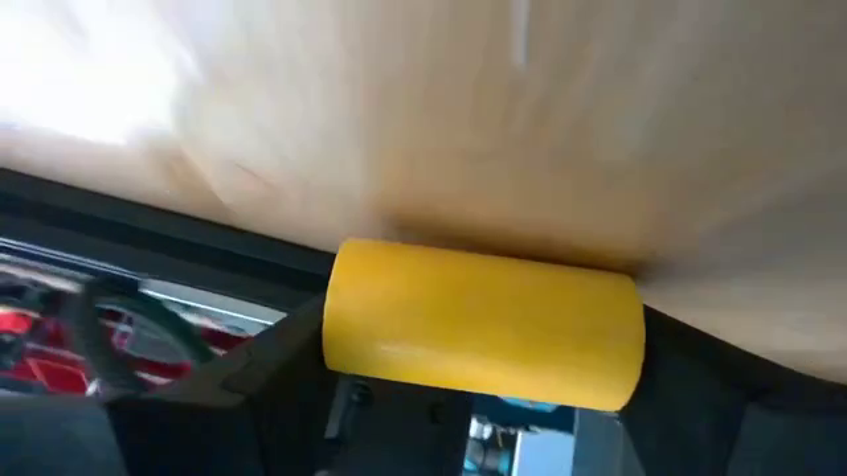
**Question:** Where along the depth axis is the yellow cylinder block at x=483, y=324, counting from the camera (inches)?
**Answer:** 3.0 inches.

